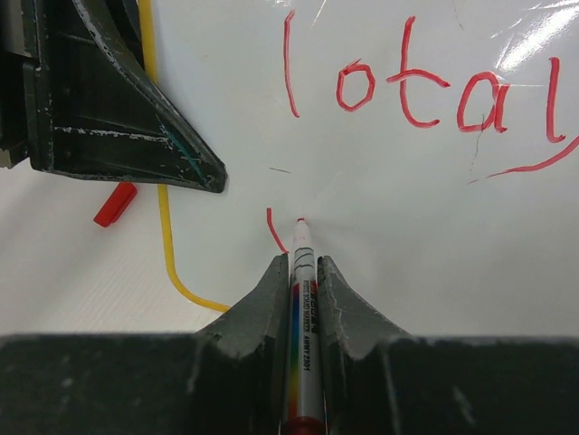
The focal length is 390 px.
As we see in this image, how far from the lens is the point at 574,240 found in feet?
0.565

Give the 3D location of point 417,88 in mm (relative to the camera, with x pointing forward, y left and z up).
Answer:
(163, -54, 55)

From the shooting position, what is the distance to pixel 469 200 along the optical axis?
179 millimetres

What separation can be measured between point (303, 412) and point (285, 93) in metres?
0.141

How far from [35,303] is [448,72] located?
1.030 feet

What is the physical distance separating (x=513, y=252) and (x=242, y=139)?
145 mm

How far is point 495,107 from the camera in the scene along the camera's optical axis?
6.20 inches

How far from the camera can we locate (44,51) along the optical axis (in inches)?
6.24

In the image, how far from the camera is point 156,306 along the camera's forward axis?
288 mm

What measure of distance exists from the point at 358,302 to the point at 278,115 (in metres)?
0.118

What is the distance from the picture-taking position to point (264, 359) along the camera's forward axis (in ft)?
0.221

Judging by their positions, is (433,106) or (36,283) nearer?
(433,106)

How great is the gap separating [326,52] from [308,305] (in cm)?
11.0

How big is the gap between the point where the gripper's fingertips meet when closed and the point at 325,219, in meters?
0.062

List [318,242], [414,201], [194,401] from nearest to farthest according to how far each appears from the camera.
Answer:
1. [194,401]
2. [414,201]
3. [318,242]

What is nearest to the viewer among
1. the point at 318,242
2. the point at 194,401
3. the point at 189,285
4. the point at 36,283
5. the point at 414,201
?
the point at 194,401

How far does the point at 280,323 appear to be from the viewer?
9.0 cm

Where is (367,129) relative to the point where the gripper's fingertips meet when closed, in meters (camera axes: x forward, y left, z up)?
(0.029, -0.030, 0.058)

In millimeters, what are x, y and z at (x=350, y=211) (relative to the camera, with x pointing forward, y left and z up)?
(200, -32, 3)

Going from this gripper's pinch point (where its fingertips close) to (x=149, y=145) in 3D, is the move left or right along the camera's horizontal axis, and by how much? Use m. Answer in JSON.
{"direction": "left", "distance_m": 0.075}

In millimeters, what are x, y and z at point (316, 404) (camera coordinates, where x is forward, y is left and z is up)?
(84, -6, -40)

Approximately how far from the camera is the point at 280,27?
16.8 cm

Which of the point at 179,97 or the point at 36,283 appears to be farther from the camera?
the point at 36,283

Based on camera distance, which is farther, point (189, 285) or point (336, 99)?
point (189, 285)

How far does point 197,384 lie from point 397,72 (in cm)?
15.5

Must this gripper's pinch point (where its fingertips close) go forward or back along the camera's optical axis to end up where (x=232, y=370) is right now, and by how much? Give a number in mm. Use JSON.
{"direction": "back", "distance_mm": 105}

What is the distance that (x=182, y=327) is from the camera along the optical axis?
0.280 meters
